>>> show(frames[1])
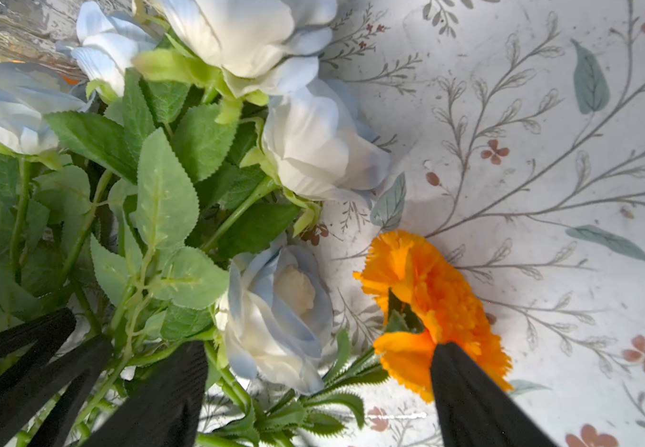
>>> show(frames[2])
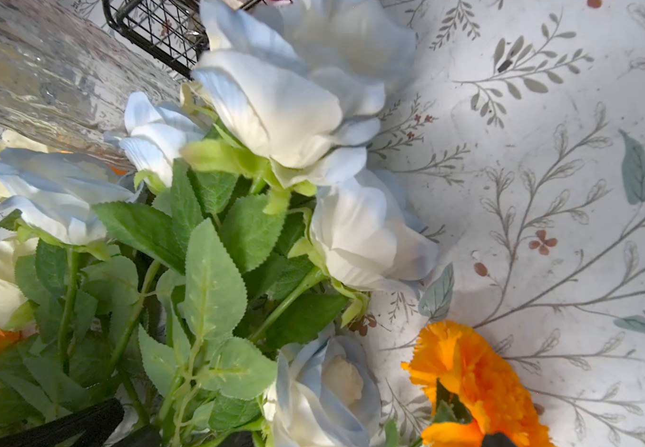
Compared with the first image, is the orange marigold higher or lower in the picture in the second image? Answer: lower
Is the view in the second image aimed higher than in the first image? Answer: yes
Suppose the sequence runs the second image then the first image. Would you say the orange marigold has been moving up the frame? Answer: yes
